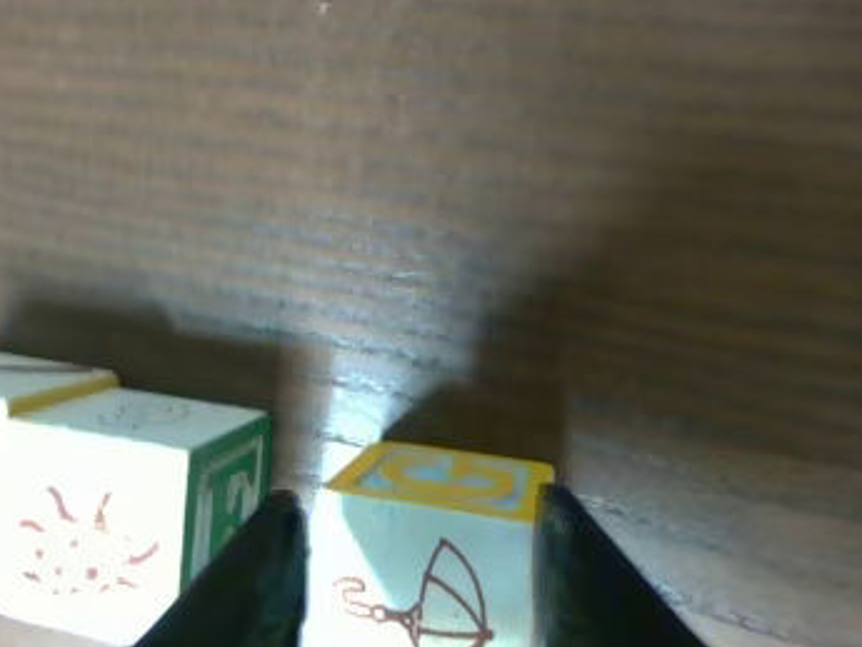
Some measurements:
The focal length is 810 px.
- Left or right of the claw is the whitish block located at column 138, row 473? Tell me briefly.
- left
- how far the yellow block located at column 426, row 475 from gripper fingers
Tell me briefly.
- 1.9cm, roughly.
- From the fingertips, how far forward (along the gripper axis) is the whitish block located at column 138, row 473? Tell me briefly.
- 1.9cm.
